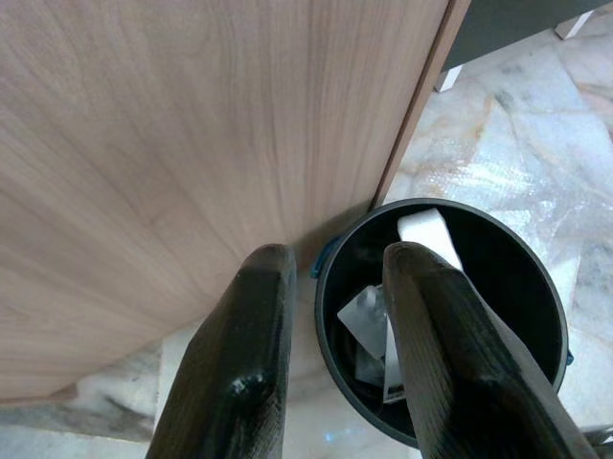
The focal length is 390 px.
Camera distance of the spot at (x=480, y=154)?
0.878 metres or so.
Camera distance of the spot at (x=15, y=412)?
0.657 metres or so.
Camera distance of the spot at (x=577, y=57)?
1.007 metres or so.
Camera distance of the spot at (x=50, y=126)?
0.182 metres or so.
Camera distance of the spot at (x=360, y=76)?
0.283 metres or so.
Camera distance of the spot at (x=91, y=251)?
0.287 metres or so.
